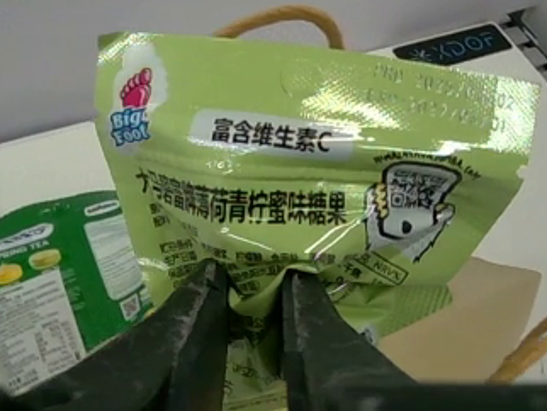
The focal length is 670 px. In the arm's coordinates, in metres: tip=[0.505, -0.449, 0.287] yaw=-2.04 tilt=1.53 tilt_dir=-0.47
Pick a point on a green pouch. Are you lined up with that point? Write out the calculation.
Green pouch: pixel (359, 170)
Where the gripper would land if lowered straight down: (257, 278)
Error right in the picture ≈ 0.017 m
Error up in the picture ≈ 0.008 m
Picture right, in the arm's axes = (cos(yaw), sin(yaw)) = (cos(-2.04), sin(-2.04)) = (-0.452, -0.892)
Picture up, in the arm's axes = (-sin(yaw), cos(yaw)) = (0.892, -0.452)
Move = error right * picture right + error up * picture up = 0.017 * (-0.452, -0.892) + 0.008 * (0.892, -0.452) = (-0.001, -0.019) m
New position = tip + move = (0.505, -0.449) + (-0.001, -0.019) = (0.504, -0.468) m
Length of the move = sqrt((-0.001)^2 + (-0.019)^2) = 0.019 m
Lined up (within 0.02 m)? 0.019 < 0.02, so yes
